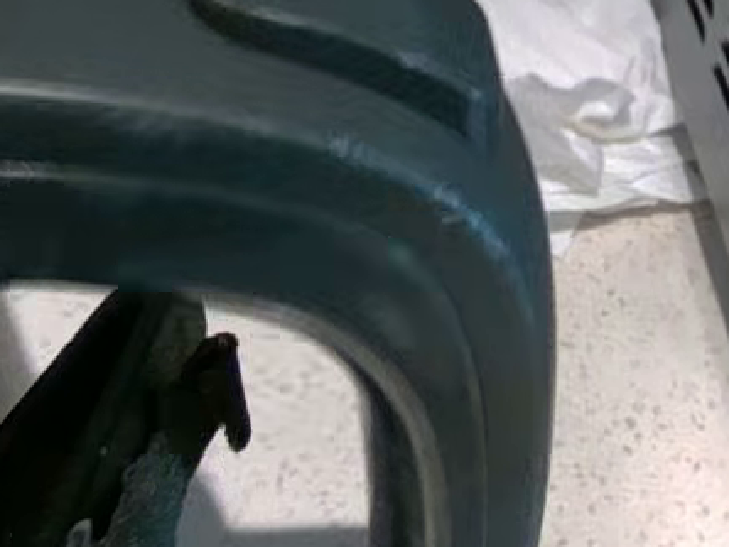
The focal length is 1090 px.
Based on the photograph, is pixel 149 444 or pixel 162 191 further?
pixel 149 444

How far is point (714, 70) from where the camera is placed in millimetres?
346

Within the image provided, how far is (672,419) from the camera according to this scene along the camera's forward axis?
1.050 feet

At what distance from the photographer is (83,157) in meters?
0.070

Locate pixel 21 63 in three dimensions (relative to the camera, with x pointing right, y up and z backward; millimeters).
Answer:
(-20, 12, -69)

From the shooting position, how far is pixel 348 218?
0.245 ft

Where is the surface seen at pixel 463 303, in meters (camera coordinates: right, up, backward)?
(0.007, -0.002, -0.080)

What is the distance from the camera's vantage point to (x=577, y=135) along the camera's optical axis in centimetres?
36.3

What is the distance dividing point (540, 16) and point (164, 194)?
1.127 ft

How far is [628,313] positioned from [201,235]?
11.40 inches

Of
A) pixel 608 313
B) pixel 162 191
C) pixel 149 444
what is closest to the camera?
pixel 162 191

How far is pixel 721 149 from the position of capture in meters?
0.339

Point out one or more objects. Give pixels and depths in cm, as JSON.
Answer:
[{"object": "loop handle", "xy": [415, 139], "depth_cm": 7.6}]

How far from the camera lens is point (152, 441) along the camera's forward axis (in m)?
0.100

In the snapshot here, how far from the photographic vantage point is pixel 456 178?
0.076m

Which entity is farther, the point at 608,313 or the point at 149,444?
the point at 608,313

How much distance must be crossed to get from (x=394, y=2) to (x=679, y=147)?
326mm

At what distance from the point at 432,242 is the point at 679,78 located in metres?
0.330
